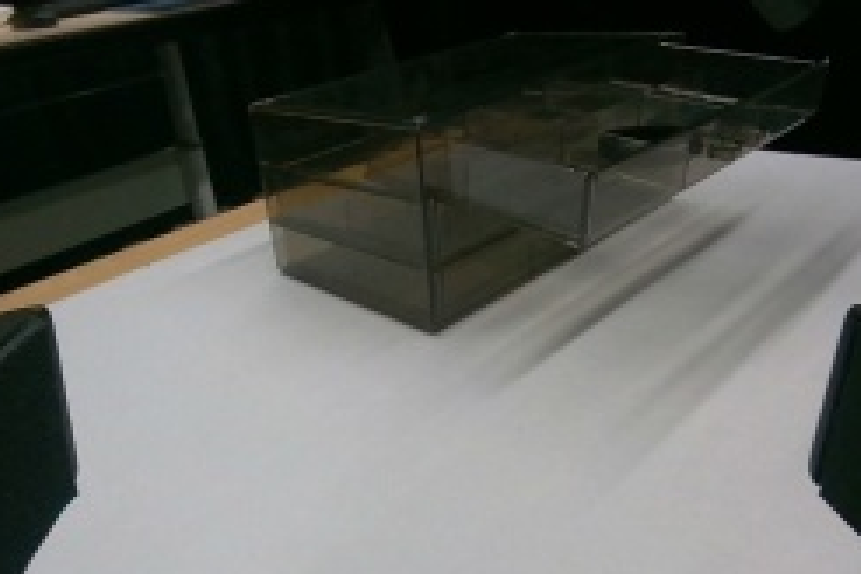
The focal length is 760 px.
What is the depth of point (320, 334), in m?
0.398
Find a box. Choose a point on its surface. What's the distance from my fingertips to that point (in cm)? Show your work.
Where the fingertips would meet: pixel (457, 400), depth ≈ 11.2 cm
Box: pixel (488, 162), depth ≈ 35.8 cm
Ahead = object depth − fingertip depth = 35.8 − 11.2 = 24.6 cm
Right of the fingertips ≈ 3.8 cm
Down from the fingertips ≈ -9.8 cm
Distance = √(ahead² + right² + down²) = √(24.6² + 3.8² + (-9.8)²) = 26.8 cm
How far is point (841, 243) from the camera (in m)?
0.433
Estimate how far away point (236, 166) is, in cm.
219.3
